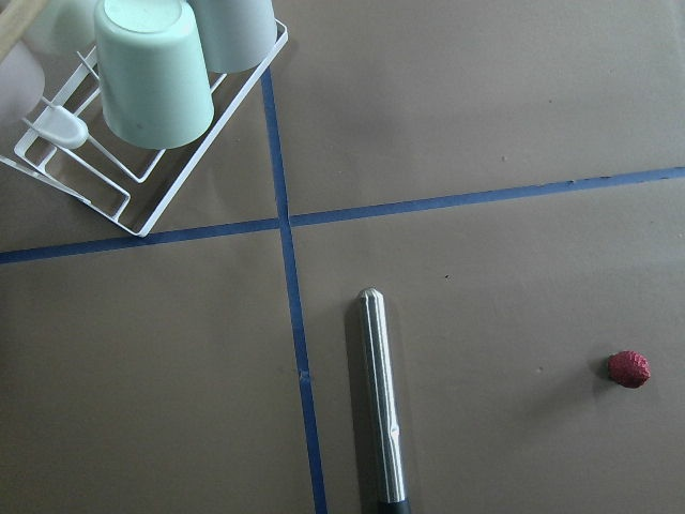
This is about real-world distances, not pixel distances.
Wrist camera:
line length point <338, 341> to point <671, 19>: 44.2 cm.
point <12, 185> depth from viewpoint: 42.6 cm.
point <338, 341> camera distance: 42.7 cm.
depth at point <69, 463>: 40.5 cm.
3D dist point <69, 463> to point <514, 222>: 42.9 cm.
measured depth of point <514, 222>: 44.7 cm.
